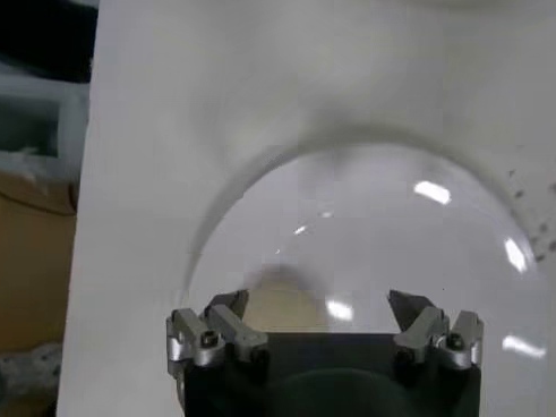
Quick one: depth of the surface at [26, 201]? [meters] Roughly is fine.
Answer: 0.98
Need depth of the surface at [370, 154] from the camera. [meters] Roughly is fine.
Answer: 0.33
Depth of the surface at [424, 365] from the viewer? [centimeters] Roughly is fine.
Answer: 14
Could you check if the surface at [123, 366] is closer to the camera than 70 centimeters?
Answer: yep
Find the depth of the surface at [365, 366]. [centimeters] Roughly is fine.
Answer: 14
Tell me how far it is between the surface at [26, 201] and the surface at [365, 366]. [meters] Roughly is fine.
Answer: 1.08
